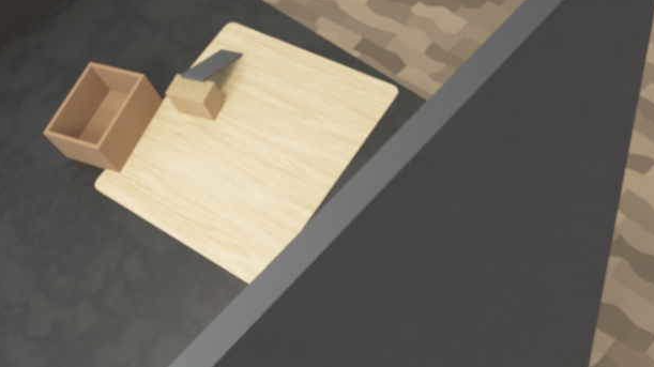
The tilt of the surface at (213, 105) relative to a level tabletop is 90 degrees.
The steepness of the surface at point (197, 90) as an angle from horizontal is 0 degrees.
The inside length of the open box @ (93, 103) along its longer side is 127 mm.
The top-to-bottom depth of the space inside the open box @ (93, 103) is 65 mm.
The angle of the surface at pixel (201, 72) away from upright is 60 degrees.
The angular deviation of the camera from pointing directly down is 33 degrees.
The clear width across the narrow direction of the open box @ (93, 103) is 98 mm.
